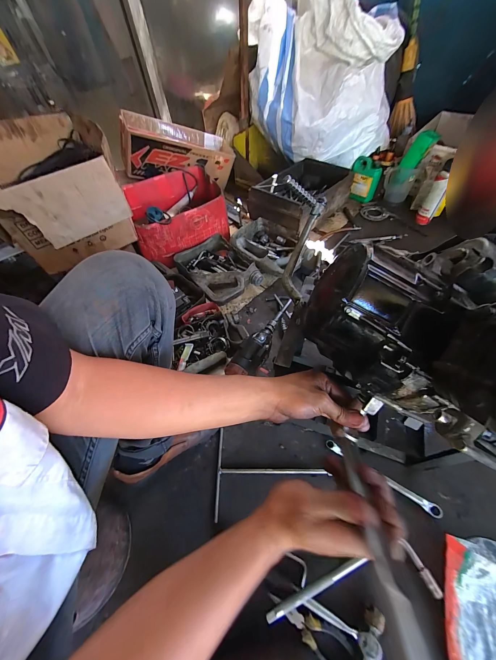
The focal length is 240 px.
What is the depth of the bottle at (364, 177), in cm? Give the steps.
Edge pixels: (371, 158), (355, 200)
Real span ≈ 21.7 cm
Span in pixels = √((371 - 355)² + (200 - 158)²) = 45 px
Distance = focal length × real span / span in pixels = 240 × 21.7 / 45 = 115.7 cm
